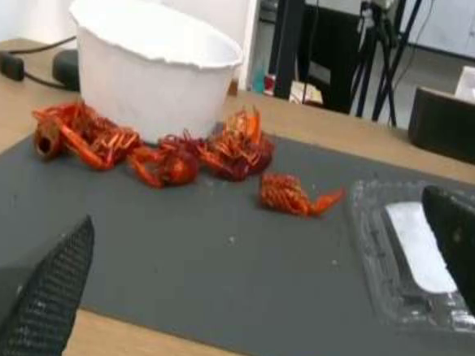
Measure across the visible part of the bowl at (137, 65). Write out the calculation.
True size ≈ 18.1 cm
Edges: (77, 40), (223, 102)
Size in pixels = √((223 − 77)² + (102 − 40)²) = 159 px
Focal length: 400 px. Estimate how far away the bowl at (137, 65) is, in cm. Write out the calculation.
Distance from the camera = focal length × true size ÷ size in pixels = 400 × 18.1 ÷ 159 = 45.5 cm
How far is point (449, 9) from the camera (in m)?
2.346
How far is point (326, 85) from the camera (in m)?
2.603
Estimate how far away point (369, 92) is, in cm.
252.7
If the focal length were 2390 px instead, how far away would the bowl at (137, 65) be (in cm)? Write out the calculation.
Distance from the camera = focal length × true size ÷ size in pixels = 2390 × 18.1 ÷ 159 = 272.1 cm
